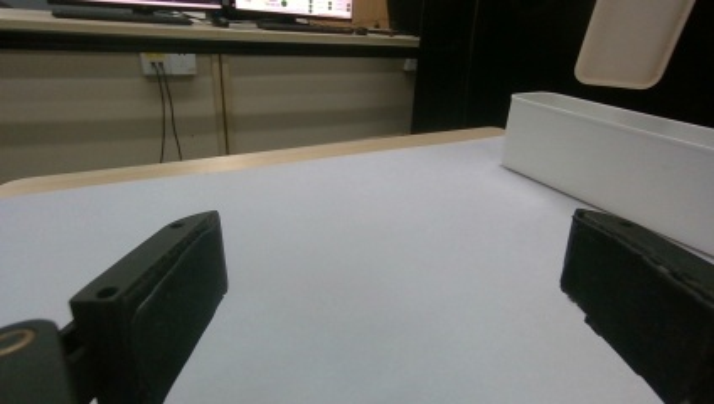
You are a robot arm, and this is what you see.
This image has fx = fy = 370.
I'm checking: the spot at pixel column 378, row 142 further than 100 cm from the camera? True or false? false
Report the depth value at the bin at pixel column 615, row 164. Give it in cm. about 37 cm
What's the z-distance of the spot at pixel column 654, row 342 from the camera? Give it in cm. about 7 cm
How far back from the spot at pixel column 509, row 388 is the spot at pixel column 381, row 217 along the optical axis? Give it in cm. about 15 cm
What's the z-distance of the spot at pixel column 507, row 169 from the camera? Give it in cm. about 49 cm
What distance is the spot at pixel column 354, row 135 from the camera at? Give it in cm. about 185 cm
